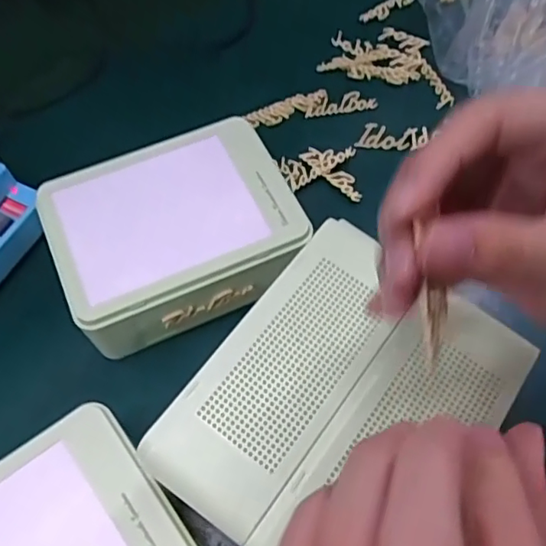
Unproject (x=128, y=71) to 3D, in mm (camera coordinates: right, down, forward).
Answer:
(-129, -181, 511)

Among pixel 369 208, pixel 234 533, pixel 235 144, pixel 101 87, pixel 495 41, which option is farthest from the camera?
pixel 101 87

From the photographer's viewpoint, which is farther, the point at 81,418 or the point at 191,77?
the point at 191,77

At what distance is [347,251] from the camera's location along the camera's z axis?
0.256m

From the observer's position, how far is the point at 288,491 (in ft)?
0.685

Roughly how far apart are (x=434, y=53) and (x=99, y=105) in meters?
0.291

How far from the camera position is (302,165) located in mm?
404

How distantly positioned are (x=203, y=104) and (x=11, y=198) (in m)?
0.232

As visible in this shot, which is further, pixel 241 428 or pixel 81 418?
pixel 81 418

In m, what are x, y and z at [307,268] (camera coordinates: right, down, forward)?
(0.015, -0.002, 0.253)

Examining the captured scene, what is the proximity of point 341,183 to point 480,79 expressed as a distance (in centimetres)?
14.5

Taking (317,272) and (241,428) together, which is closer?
(241,428)

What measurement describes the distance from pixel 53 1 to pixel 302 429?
1.444 ft

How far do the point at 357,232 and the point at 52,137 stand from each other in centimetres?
35.3

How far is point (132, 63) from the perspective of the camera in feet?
1.673

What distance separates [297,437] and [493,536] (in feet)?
0.310

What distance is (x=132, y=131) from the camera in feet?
1.732

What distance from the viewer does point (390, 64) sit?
17.88 inches

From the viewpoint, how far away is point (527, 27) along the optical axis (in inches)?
17.18

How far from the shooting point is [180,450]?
8.51 inches

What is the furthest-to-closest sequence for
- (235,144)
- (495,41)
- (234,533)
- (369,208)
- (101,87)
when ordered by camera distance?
(101,87) > (495,41) > (369,208) > (235,144) > (234,533)

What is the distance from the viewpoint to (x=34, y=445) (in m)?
0.267

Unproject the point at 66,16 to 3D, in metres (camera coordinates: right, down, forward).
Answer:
(-0.177, -0.221, 0.490)
